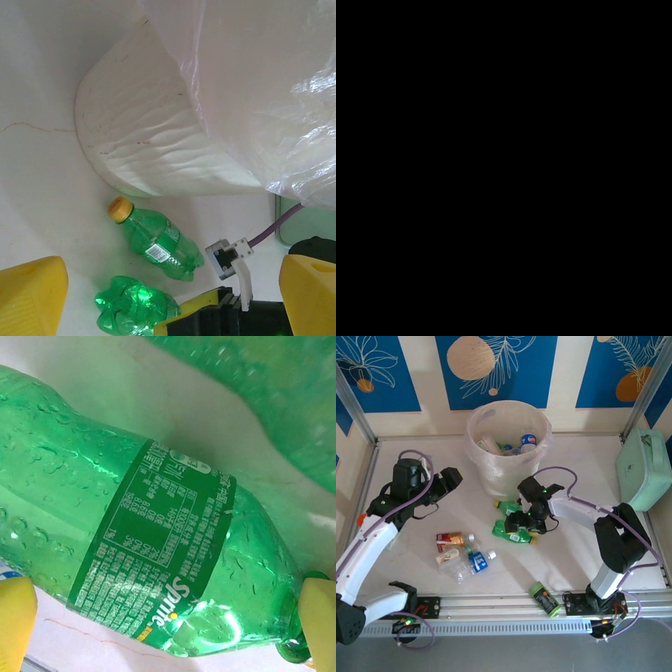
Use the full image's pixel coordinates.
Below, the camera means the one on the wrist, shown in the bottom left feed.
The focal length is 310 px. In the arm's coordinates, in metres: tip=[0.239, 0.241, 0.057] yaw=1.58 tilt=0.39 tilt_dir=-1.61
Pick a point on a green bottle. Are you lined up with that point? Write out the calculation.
Green bottle: pixel (110, 530)
Spot straight below the gripper: (168, 593)
Offset right in the image ≈ -0.013 m
Offset up in the image ≈ 0.026 m
Image right, in the arm's axes = (cos(yaw), sin(yaw)) = (cos(1.58), sin(1.58)) = (-0.009, 1.000)
Image up, in the arm's axes = (-sin(yaw), cos(yaw)) = (-1.000, -0.009)
Move = offset right · image right + offset up · image up = -0.013 · (-0.009, 1.000) + 0.026 · (-1.000, -0.009) = (-0.026, -0.013) m
Target = tip + move = (0.239, 0.241) + (-0.026, -0.013) = (0.213, 0.228) m
Distance to move = √((-0.026)² + (-0.013)²) = 0.029 m
Lined up (within 0.02 m)? 0.029 ≥ 0.02, so no
